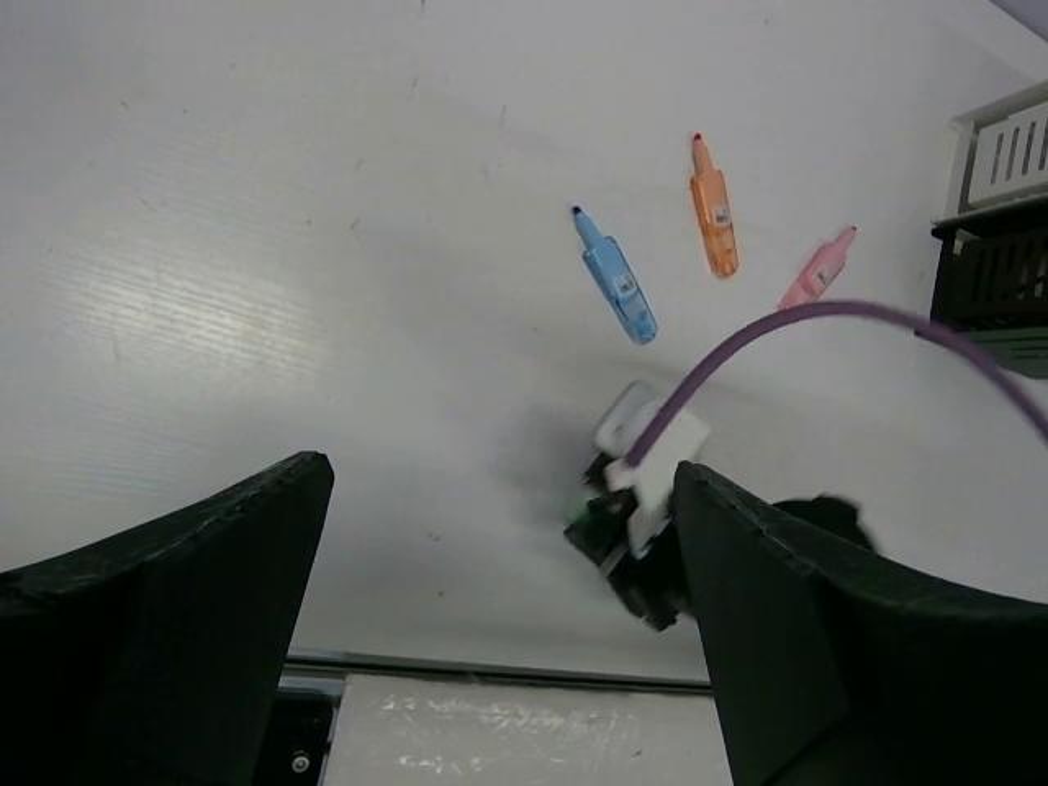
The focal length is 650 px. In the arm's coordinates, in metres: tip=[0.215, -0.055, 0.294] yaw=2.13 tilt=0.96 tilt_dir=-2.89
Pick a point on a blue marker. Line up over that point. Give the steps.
Blue marker: pixel (618, 282)
Going straight down, the gripper lands at: (338, 431)
Gap right in the image ≈ 0.194 m
Gap up in the image ≈ 0.109 m
Image right, in the arm's axes = (cos(yaw), sin(yaw)) = (cos(2.13), sin(2.13)) = (-0.531, 0.848)
Image up, in the arm's axes = (-sin(yaw), cos(yaw)) = (-0.848, -0.531)
Move = gap right × image right + gap up × image up = 0.194 × (-0.531, 0.848) + 0.109 × (-0.848, -0.531) = (-0.195, 0.107) m
Goal = tip + move = (0.215, -0.055) + (-0.195, 0.107) = (0.020, 0.052) m
Length of the move = √((-0.195)² + 0.107²) = 0.222 m
Lined up to begin with (within 0.02 m)? 0.222 ≥ 0.02, so no
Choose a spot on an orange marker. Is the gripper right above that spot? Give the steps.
Orange marker: pixel (711, 205)
Going straight down, the gripper lands at: (338, 431)
Gap right in the image ≈ 0.278 m
Gap up in the image ≈ 0.176 m
Image right, in the arm's axes = (cos(yaw), sin(yaw)) = (cos(2.13), sin(2.13)) = (-0.531, 0.848)
Image up, in the arm's axes = (-sin(yaw), cos(yaw)) = (-0.848, -0.531)
Move = gap right × image right + gap up × image up = 0.278 × (-0.531, 0.848) + 0.176 × (-0.848, -0.531) = (-0.297, 0.142) m
Goal = tip + move = (0.215, -0.055) + (-0.297, 0.142) = (-0.082, 0.087) m
Length of the move = √((-0.297)² + 0.142²) = 0.329 m
Lined up (within 0.02 m)? 0.329 ≥ 0.02, so no
